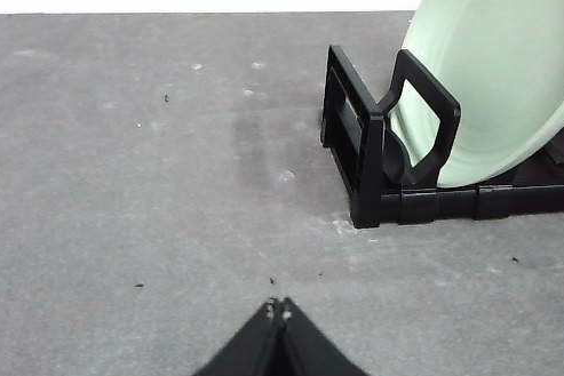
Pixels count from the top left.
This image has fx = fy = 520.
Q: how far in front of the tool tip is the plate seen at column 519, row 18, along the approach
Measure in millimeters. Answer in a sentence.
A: Along where the gripper points, the separation between its tips and the plate seen at column 519, row 18 is 242mm.
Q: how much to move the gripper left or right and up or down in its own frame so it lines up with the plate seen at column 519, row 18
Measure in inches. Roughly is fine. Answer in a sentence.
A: The in-plane displacement from the gripper axis to the plate seen at column 519, row 18 amounts to 6in to the right and 3in up.
